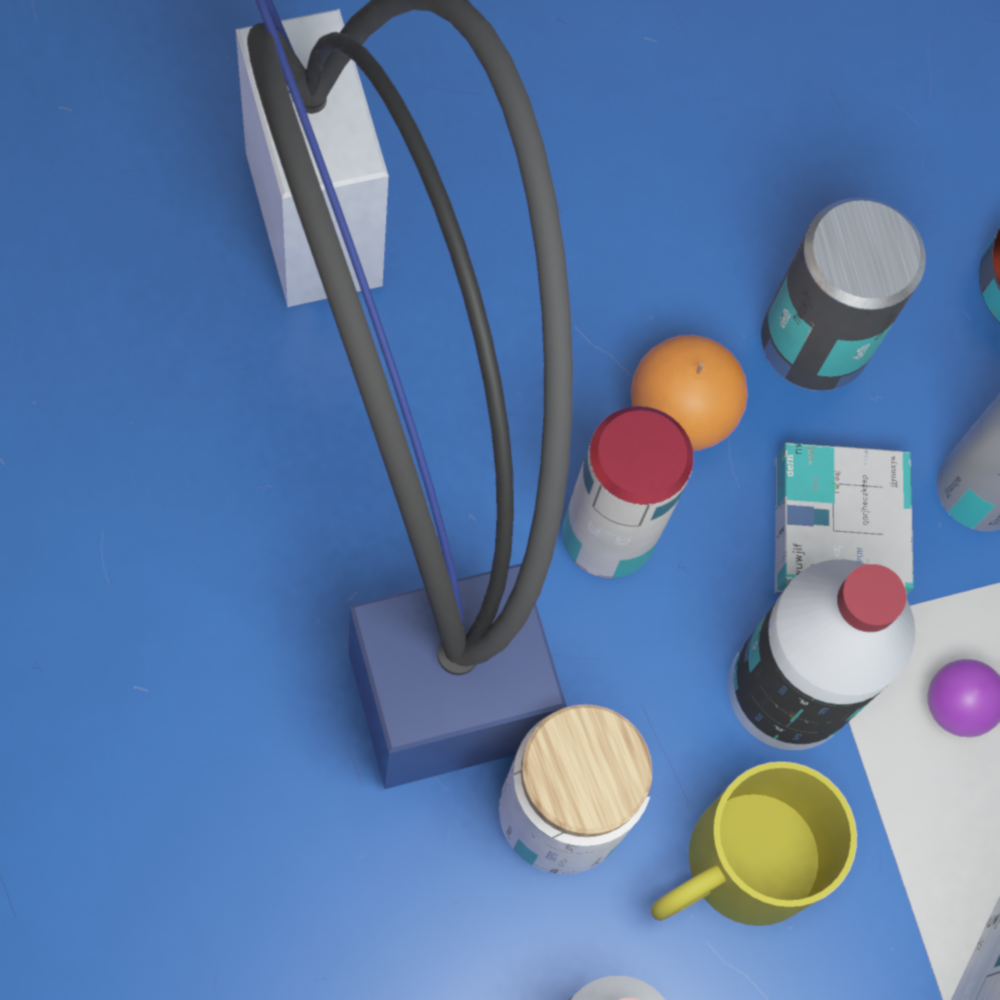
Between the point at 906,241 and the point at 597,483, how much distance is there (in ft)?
0.729

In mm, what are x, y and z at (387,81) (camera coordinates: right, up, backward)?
(-50, 184, -874)

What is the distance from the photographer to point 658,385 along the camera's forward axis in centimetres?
109.6

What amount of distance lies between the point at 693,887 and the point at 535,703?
0.400 feet

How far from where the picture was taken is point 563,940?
3.428 feet

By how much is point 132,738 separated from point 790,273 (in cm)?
43.8

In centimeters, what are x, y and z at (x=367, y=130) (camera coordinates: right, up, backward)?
(-6.9, 19.4, -104.0)

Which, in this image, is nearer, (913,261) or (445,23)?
(913,261)

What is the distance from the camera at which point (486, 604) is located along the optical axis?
0.940m

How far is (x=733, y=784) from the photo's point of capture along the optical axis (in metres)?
1.003

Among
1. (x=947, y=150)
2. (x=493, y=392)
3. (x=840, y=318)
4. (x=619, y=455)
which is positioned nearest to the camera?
(x=493, y=392)

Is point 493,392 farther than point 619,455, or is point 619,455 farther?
point 619,455

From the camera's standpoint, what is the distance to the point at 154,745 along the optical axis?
3.484ft

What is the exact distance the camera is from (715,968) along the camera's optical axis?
3.433 feet

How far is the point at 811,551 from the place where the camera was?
109.8cm

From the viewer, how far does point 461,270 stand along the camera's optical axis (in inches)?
33.57

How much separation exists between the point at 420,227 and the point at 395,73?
10.5 centimetres
